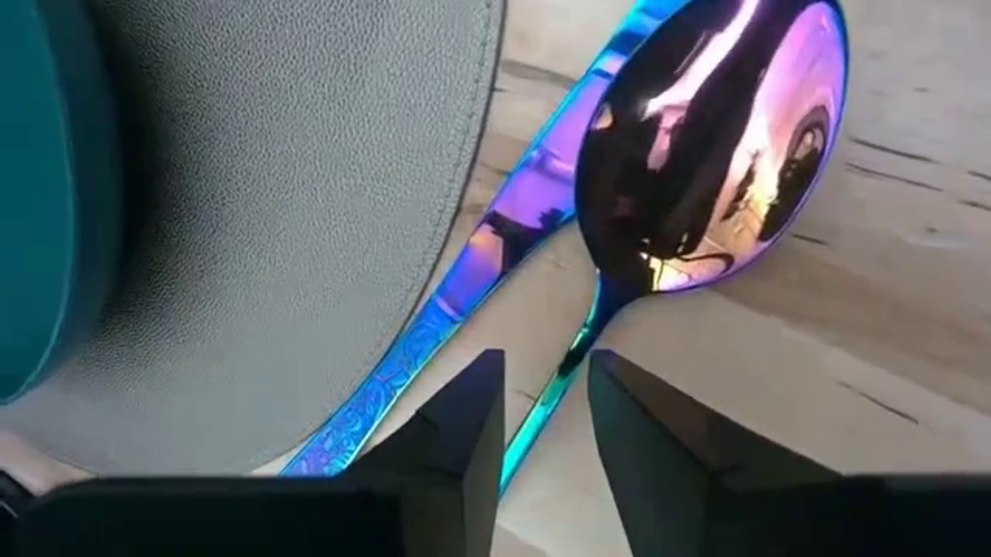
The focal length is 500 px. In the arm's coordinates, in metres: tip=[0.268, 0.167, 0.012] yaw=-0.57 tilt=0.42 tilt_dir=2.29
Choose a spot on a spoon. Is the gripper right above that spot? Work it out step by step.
Spoon: at (705, 147)
Spot straight below the gripper: (569, 339)
Error right in the image ≈ 0.027 m
Error up in the image ≈ 0.046 m
Image right, in the arm's axes = (cos(yaw), sin(yaw)) = (cos(-0.57), sin(-0.57)) = (0.842, -0.540)
Image up, in the arm's axes = (-sin(yaw), cos(yaw)) = (0.540, 0.842)
Move = error right · image right + error up · image up = 0.027 · (0.842, -0.540) + 0.046 · (0.540, 0.842) = (0.048, 0.024) m
Target = tip + move = (0.268, 0.167) + (0.048, 0.024) = (0.316, 0.191) m
Distance to move = √(0.048² + 0.024²) = 0.054 m
Lined up (within 0.02 m)? 0.054 ≥ 0.02, so no
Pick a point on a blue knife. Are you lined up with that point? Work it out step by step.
Blue knife: at (462, 313)
Spot straight below the gripper: (569, 339)
Error right in the image ≈ -0.029 m
Error up in the image ≈ 0.003 m
Image right, in the arm's axes = (cos(yaw), sin(yaw)) = (cos(-0.57), sin(-0.57)) = (0.842, -0.540)
Image up, in the arm's axes = (-sin(yaw), cos(yaw)) = (0.540, 0.842)
Move = error right · image right + error up · image up = -0.029 · (0.842, -0.540) + 0.003 · (0.540, 0.842) = (-0.023, 0.018) m
Target = tip + move = (0.268, 0.167) + (-0.023, 0.018) = (0.245, 0.185) m
Distance to move = √((-0.023)² + 0.018²) = 0.029 m
Lined up (within 0.02 m)? 0.029 ≥ 0.02, so no
